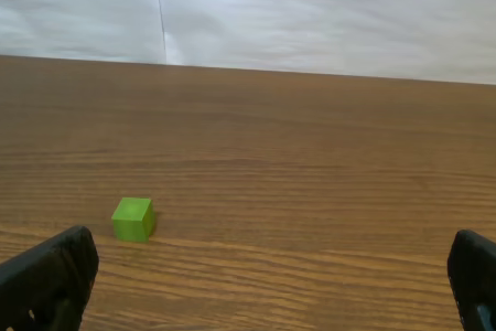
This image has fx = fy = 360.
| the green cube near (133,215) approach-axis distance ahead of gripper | 16.2 cm |
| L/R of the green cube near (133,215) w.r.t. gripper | left |
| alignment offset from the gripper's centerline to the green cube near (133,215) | left: 11.9 cm; down: 12.9 cm |
